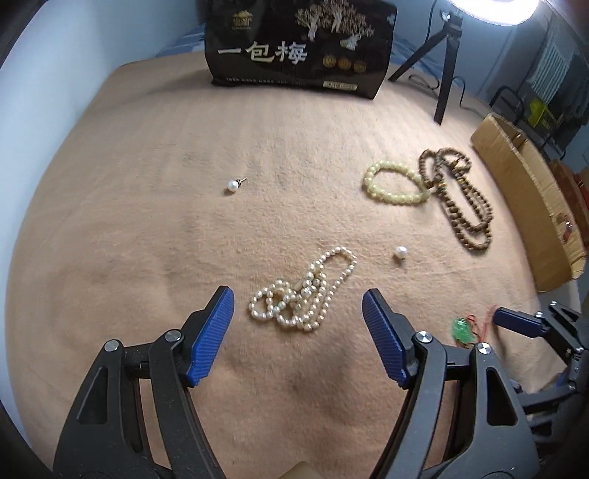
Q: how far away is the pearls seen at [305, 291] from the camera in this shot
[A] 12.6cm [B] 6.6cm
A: [A]
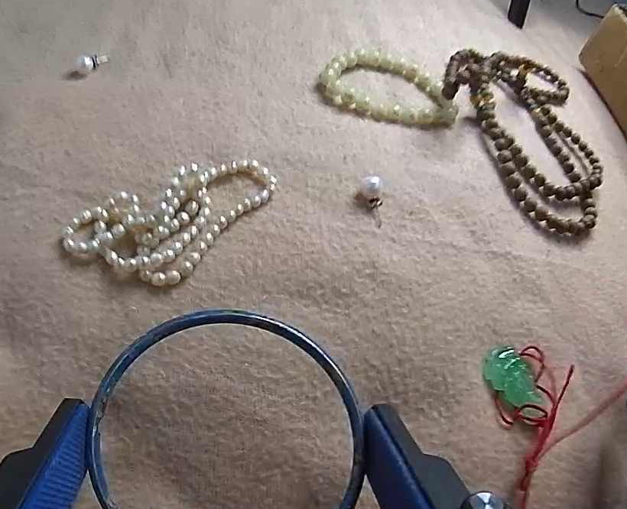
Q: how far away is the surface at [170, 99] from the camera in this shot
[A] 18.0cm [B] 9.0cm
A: [A]
